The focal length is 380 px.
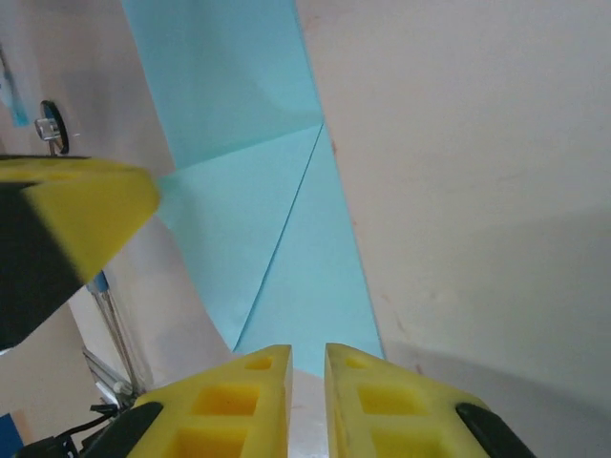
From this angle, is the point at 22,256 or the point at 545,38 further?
the point at 22,256

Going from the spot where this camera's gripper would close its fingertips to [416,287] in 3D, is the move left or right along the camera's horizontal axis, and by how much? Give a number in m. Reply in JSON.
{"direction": "right", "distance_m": 0.031}

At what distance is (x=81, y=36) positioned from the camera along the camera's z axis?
22.2cm

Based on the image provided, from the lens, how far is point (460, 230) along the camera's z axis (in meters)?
0.09

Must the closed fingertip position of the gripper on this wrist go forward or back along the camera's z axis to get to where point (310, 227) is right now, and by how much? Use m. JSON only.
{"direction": "forward", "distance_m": 0.035}

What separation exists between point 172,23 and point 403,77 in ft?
0.36

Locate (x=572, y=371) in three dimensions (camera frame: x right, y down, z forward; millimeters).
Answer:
(60, 32, 83)

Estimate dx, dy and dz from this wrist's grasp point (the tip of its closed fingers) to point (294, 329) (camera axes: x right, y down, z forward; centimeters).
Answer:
(-0.5, 0.8, 6.3)

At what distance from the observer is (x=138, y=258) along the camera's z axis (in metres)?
0.28

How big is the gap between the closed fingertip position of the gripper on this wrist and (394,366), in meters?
0.02

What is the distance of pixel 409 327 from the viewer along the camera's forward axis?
11.2 cm

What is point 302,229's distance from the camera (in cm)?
13.3

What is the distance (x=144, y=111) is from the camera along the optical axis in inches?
7.59

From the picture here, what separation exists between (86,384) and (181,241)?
2.091 feet

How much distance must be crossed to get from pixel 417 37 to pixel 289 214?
0.232 feet

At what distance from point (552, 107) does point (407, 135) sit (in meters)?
0.03

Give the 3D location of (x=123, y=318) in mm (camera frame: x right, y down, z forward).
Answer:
(-179, 89, 371)

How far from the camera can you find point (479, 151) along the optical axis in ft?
0.27

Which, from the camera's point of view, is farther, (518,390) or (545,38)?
(518,390)

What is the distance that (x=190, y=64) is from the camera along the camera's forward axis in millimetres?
150

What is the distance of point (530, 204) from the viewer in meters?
0.08

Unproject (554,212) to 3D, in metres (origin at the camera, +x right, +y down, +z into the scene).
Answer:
(0.051, -0.003, 0.076)

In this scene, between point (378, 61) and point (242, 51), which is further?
point (242, 51)

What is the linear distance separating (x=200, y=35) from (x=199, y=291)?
0.13 meters

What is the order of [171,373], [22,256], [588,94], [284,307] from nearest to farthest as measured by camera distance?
[588,94]
[22,256]
[284,307]
[171,373]

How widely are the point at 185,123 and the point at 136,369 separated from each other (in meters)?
0.33

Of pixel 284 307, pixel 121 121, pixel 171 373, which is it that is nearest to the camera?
pixel 284 307
